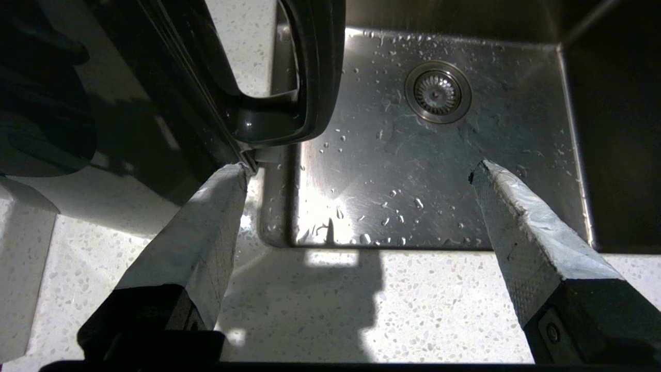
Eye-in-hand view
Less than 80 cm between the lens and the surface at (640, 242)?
Yes
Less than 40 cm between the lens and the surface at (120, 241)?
Yes
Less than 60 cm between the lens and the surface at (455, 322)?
Yes
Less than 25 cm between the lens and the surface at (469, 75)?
No
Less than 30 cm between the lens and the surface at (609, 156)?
No
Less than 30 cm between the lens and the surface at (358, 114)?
No
